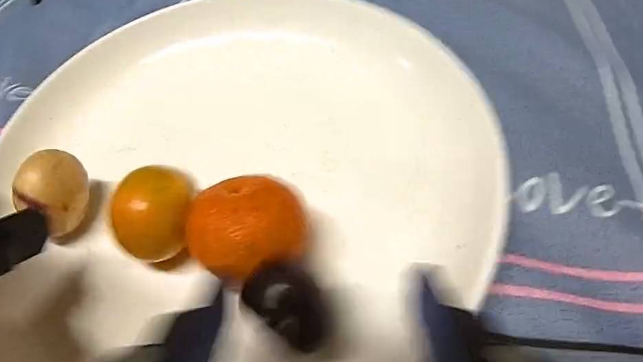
Toward the dark plum, the orange mandarin must move in the image in this vertical direction: down.
Looking at the image, the dark plum is positioned relative to the tan fruit @ x=50, y=192 in this vertical direction: down.
direction to move the yellow-orange fruit @ x=152, y=211 to reach the dark plum, left or right: right
Carrying the tan fruit @ x=50, y=192 to the white plate @ x=262, y=77 means a horizontal move to the right in the frame.
Horizontally in the image, the orange mandarin is, relative to the tan fruit @ x=50, y=192, to the right.
The answer for where the dark plum is vertically in the image relative to the white plate @ x=262, y=77 is down.
toward the orange mandarin, the camera-relative depth direction for the white plate @ x=262, y=77: closer
